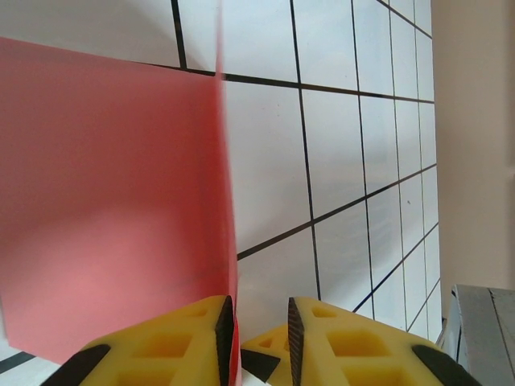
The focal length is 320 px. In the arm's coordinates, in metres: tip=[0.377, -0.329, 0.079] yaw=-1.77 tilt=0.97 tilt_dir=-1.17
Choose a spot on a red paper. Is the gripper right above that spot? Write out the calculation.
Red paper: pixel (117, 231)
Spot straight below the gripper: (141, 276)
Offset right in the image ≈ -0.011 m
Offset up in the image ≈ 0.021 m
Image right, in the arm's axes = (cos(yaw), sin(yaw)) = (cos(-1.77), sin(-1.77)) = (-0.198, -0.980)
Image up, in the arm's axes = (-sin(yaw), cos(yaw)) = (0.980, -0.198)
Move = offset right × image right + offset up × image up = -0.011 × (-0.198, -0.980) + 0.021 × (0.980, -0.198) = (0.023, 0.007) m
Target = tip + move = (0.377, -0.329) + (0.023, 0.007) = (0.400, -0.322) m
Distance to move = √(0.023² + 0.007²) = 0.024 m
Lined up (within 0.02 m)? 0.024 ≥ 0.02, so no
